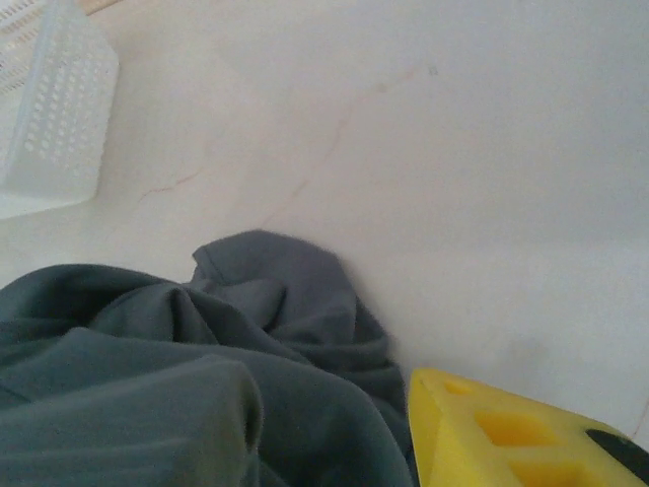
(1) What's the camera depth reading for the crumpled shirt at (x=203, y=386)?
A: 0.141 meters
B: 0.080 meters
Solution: B: 0.080 meters
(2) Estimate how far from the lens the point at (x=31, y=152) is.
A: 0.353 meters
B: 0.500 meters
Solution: A: 0.353 meters
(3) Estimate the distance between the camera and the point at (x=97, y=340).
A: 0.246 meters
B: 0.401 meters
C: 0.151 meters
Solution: C: 0.151 meters
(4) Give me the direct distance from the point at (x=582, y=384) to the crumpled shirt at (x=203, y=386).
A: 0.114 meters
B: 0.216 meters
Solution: B: 0.216 meters
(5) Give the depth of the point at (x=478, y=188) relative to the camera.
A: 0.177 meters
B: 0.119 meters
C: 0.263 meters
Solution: C: 0.263 meters
